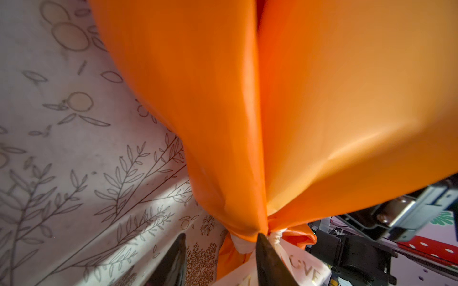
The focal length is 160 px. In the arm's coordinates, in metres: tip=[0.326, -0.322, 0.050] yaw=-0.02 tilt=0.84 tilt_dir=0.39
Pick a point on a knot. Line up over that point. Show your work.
Knot: pixel (274, 237)
Spot straight below the gripper: (183, 215)
Offset right in the picture ≈ 0.028 m
Offset up in the picture ≈ -0.002 m
Picture right, in the arm's axes = (cos(yaw), sin(yaw)) = (cos(-0.02), sin(-0.02)) = (1.000, -0.020)
Picture up, in the arm's axes = (-sin(yaw), cos(yaw)) = (0.020, 1.000)
Move = offset right * picture right + offset up * picture up = 0.028 * (1.000, -0.020) + (-0.002) * (0.020, 1.000) = (0.028, -0.003) m
Goal = tip + move = (0.326, -0.322) + (0.028, -0.003) = (0.354, -0.325) m
Length of the move = sqrt(0.028^2 + (-0.003)^2) = 0.028 m
Already lined up (within 0.02 m)? 0.028 >= 0.02, so no
